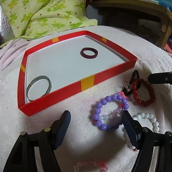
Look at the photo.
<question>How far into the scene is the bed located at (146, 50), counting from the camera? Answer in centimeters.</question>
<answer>The bed located at (146, 50) appears at a camera distance of 28.3 centimeters.</answer>
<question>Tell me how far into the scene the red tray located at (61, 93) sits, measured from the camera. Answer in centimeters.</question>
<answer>The camera is separated from the red tray located at (61, 93) by 13.4 centimeters.</answer>
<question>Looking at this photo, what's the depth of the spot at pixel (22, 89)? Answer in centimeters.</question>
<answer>The z-distance from the camera to the spot at pixel (22, 89) is 15.2 centimeters.</answer>
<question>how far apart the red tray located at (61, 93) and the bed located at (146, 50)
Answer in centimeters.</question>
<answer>The direct distance between the red tray located at (61, 93) and the bed located at (146, 50) works out to 35.9 centimeters.</answer>
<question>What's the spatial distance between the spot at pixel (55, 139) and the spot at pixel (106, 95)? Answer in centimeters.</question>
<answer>In the real scene, the spot at pixel (55, 139) and the spot at pixel (106, 95) are separated by 11.1 centimeters, point to point.</answer>
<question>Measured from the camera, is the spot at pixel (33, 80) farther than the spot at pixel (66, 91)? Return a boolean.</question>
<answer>true</answer>
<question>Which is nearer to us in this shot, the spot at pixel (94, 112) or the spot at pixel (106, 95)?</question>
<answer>Depth-wise, of the spot at pixel (94, 112) and the spot at pixel (106, 95), the nearer is the spot at pixel (94, 112).</answer>
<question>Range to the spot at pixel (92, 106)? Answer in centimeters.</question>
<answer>The spot at pixel (92, 106) appears at a camera distance of 14.0 centimeters.</answer>
